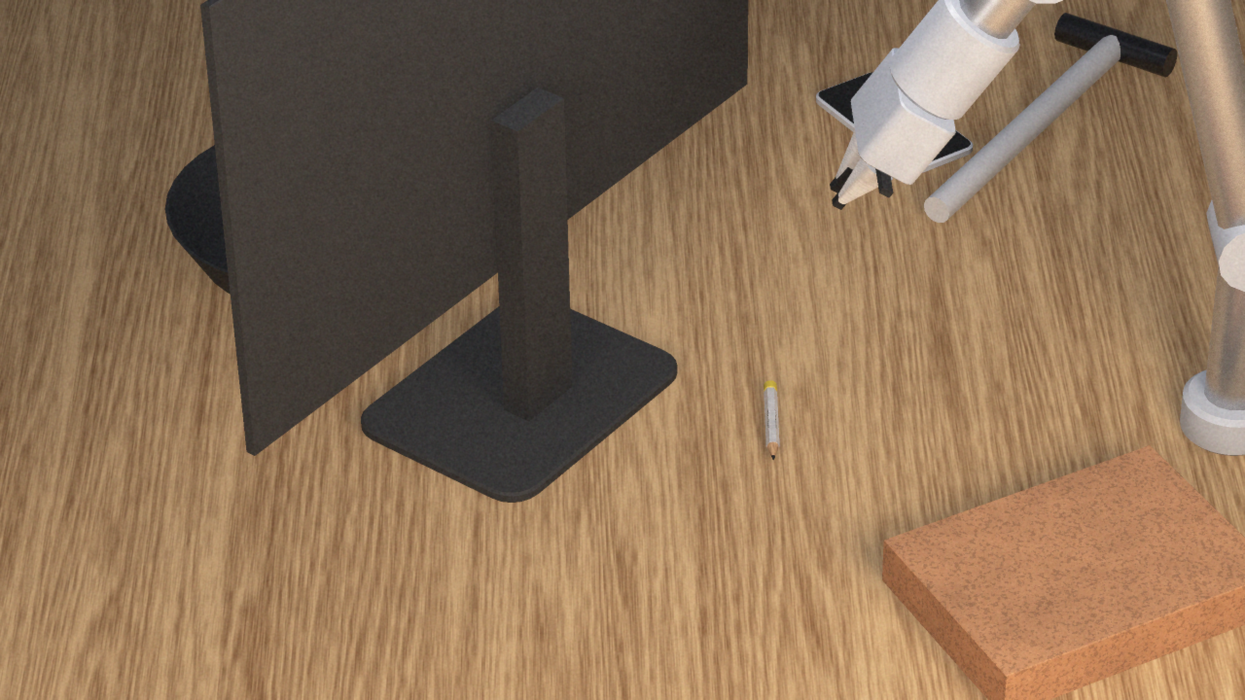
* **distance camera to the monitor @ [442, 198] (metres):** 2.5
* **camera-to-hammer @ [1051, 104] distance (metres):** 3.0
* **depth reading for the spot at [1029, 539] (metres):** 2.5
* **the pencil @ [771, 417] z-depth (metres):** 2.7
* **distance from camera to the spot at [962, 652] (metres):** 2.4
